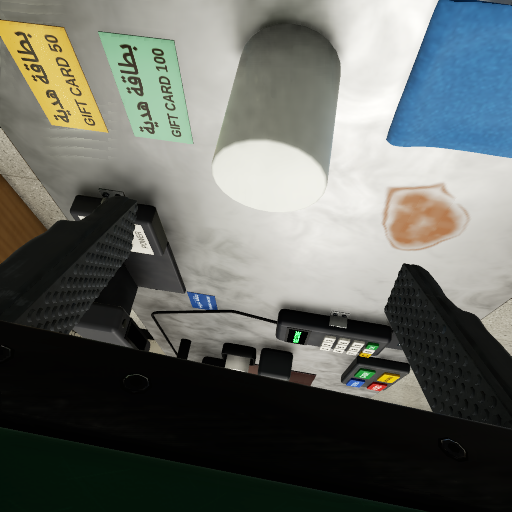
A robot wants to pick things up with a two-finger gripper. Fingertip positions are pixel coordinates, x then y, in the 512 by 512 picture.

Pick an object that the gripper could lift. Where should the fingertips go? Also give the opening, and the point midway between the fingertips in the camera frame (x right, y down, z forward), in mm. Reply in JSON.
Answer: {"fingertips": [[212, 133], [337, 158]], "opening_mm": 90, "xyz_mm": [14, -78, 316]}

